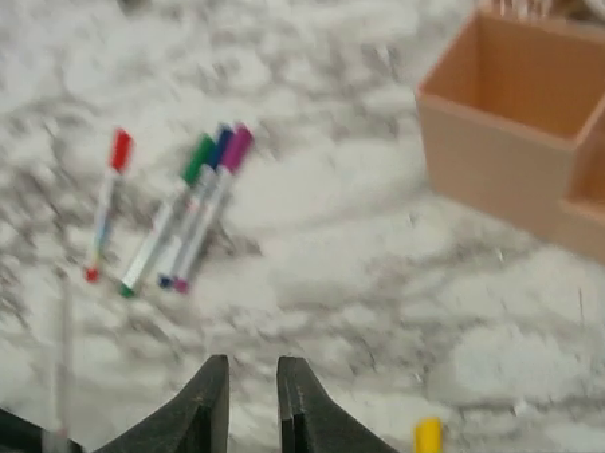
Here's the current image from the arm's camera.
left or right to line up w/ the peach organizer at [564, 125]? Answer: Right for the peach organizer.
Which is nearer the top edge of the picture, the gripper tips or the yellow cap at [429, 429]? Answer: The gripper tips are nearer the top of the picture than the yellow cap at [429, 429].
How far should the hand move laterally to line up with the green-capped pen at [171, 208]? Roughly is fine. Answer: Looks like 7 cm to the left.
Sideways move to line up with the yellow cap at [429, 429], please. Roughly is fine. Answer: Should be 9 cm to the right.
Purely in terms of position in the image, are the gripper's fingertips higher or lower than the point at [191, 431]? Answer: In the image, the gripper's fingertips appear higher than the point at [191, 431].
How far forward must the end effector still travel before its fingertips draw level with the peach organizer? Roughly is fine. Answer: About 19 cm.
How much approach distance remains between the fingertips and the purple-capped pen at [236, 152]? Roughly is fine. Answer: 26 cm or so.
